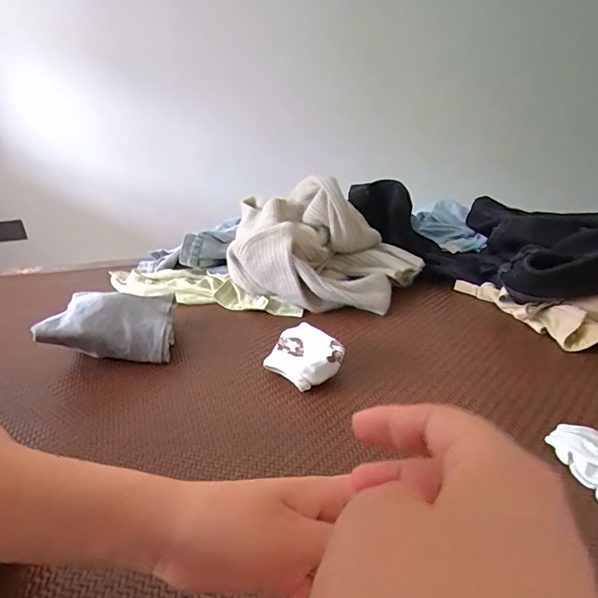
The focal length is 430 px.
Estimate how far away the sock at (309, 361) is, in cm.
53.1
